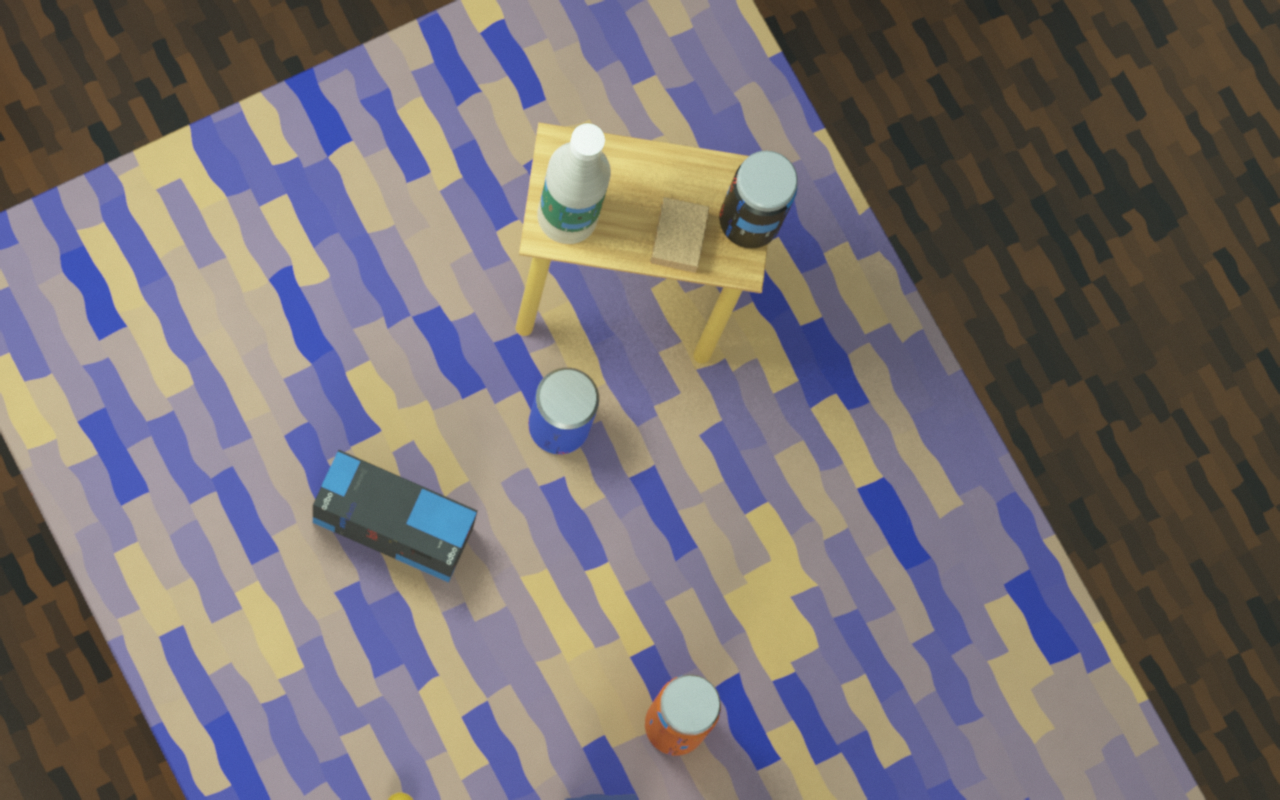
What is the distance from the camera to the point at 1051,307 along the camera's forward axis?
4.358 metres

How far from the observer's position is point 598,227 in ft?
10.569

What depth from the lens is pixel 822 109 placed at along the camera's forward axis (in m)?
4.394

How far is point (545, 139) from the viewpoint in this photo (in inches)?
127.50

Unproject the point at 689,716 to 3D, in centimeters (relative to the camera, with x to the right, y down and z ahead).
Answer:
(5.0, 31.8, 327.7)

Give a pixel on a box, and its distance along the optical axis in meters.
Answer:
(679, 235), 3.204 meters

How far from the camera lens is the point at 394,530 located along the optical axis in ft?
10.985

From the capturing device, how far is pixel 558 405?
3.366 m

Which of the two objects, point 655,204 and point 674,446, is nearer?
point 655,204

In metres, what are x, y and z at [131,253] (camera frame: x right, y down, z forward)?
(-0.543, -0.156, 3.485)

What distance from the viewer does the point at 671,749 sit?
337.1 cm

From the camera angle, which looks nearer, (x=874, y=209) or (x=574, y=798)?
(x=574, y=798)

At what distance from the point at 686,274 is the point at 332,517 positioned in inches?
18.18

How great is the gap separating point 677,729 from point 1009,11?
1.536 m

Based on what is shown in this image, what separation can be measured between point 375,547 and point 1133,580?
1.263 metres

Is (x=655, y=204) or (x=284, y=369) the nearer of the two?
(x=655, y=204)

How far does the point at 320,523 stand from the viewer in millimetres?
3419

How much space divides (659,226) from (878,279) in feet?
1.427
